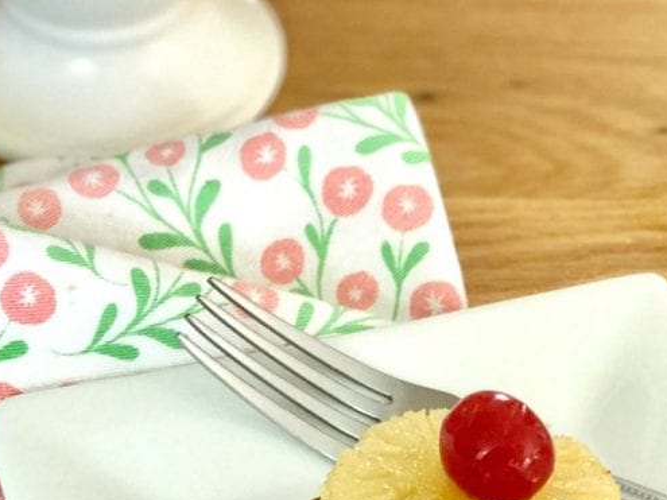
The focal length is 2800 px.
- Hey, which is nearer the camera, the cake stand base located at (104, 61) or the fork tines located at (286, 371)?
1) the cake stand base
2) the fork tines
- 2
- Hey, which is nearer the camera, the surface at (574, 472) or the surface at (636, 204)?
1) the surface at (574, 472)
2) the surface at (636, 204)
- 1
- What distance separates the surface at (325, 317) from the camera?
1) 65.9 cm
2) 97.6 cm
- 1
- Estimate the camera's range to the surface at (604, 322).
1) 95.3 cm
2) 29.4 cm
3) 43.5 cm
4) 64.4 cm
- 4
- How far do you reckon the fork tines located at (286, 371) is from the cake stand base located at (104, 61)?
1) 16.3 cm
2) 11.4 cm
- 1
